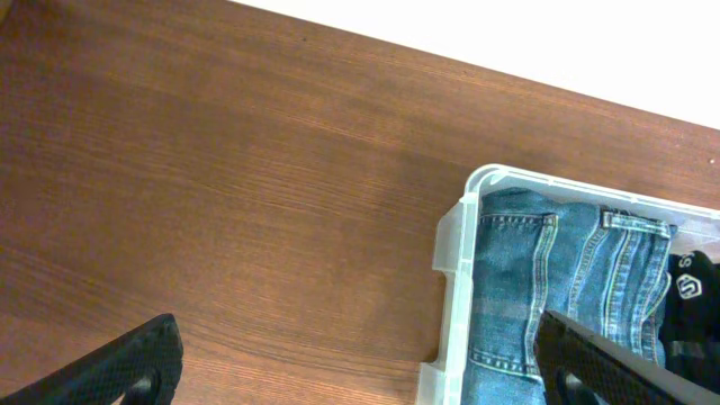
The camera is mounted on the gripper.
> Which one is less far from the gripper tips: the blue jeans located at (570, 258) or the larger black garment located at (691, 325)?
The blue jeans.
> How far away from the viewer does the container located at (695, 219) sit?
The container sits about 13.2 inches away.
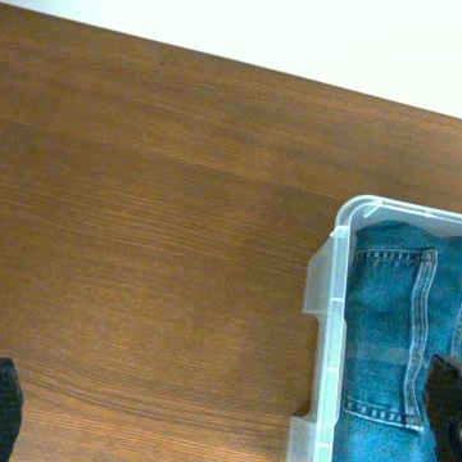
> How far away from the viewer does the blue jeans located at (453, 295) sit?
The blue jeans located at (453, 295) sit about 13.4 inches away.
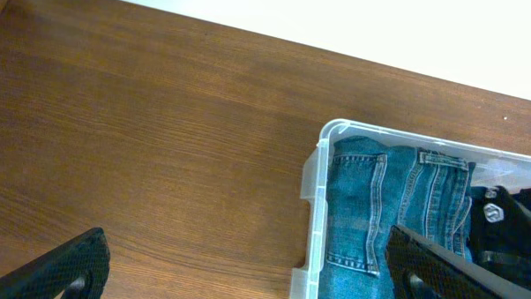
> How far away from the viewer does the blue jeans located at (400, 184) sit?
The blue jeans located at (400, 184) sit about 13.9 inches away.
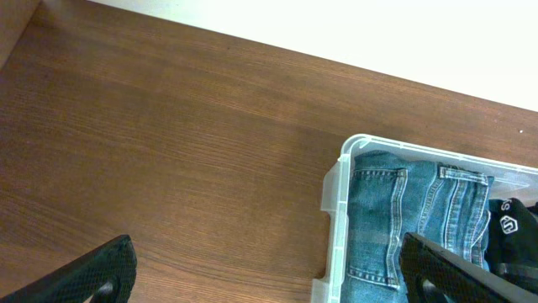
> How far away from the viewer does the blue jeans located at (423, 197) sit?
The blue jeans sit about 13.5 inches away.
